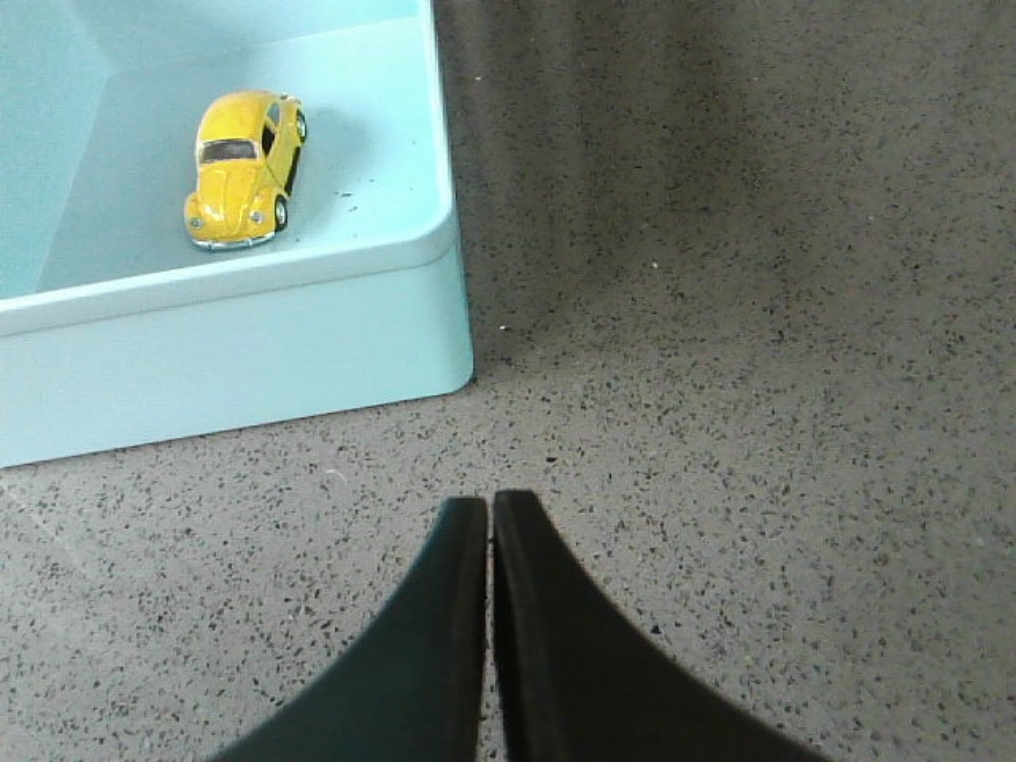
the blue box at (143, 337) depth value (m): 0.27
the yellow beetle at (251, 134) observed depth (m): 0.39
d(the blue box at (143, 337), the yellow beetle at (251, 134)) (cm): 16
